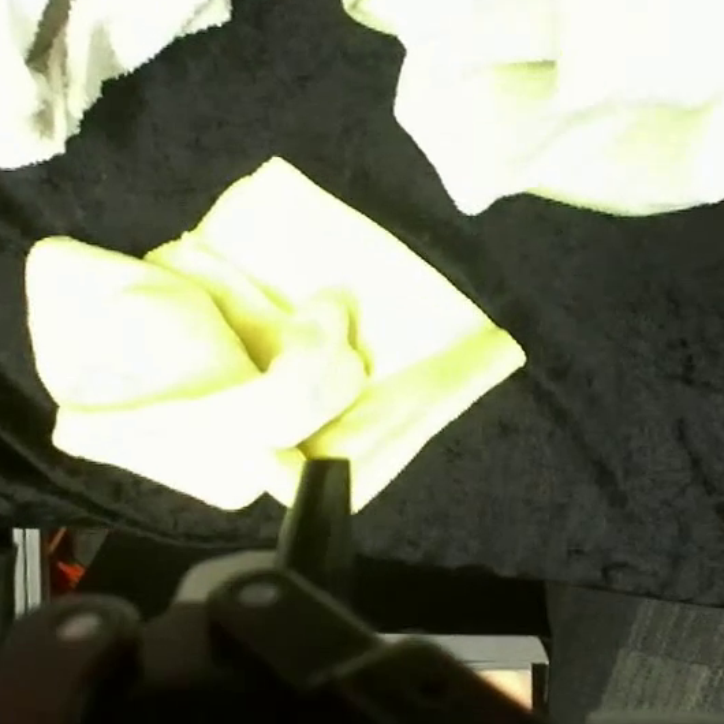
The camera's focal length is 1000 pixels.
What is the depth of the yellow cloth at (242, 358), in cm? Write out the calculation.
Actual size ≈ 16.4 cm
Edges: (56, 423), (450, 286)
Size in pixels = √((450 - 56)² + (423 - 286)²) = 417 px
Distance = focal length · actual size / size in pixels = 1000 · 16.4 / 417 = 39.3 cm
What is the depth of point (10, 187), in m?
0.419
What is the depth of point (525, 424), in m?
0.452
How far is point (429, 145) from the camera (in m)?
0.382
